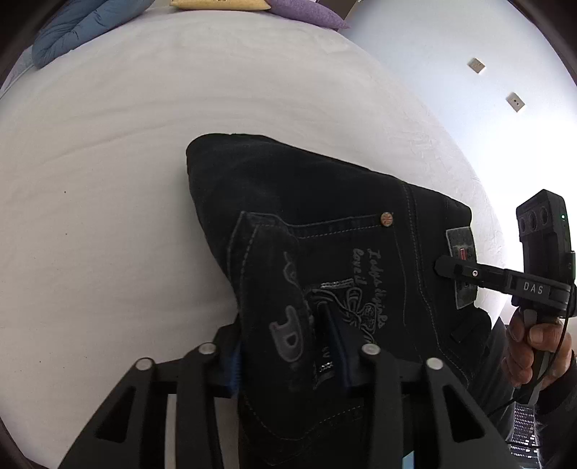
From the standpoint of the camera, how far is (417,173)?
0.930 feet

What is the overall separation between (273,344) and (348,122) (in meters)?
0.30

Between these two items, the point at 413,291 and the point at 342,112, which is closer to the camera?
the point at 413,291

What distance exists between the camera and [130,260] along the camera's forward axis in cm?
12.9

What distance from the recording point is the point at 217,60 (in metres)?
0.25

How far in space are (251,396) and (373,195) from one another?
0.531ft

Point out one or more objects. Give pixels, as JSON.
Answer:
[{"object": "pants", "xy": [324, 216]}, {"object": "embroidered back pocket", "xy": [324, 288]}, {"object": "white bed", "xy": [108, 144]}]

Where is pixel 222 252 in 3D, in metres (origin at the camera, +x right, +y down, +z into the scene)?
(-0.032, 0.004, 0.106)

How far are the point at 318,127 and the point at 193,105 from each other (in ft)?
0.51

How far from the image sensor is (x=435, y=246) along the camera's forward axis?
7.23 inches

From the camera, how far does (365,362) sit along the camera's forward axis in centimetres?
7.0

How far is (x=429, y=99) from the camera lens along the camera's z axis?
0.48 meters

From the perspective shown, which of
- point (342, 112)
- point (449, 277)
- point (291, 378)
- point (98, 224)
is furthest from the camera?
point (342, 112)

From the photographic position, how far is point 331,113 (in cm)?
27.0

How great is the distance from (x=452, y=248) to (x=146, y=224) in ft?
0.94

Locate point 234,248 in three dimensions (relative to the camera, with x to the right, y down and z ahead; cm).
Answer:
(-2.5, 0.2, 10.2)

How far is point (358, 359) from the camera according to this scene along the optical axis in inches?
2.85

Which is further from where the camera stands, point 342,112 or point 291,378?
point 342,112
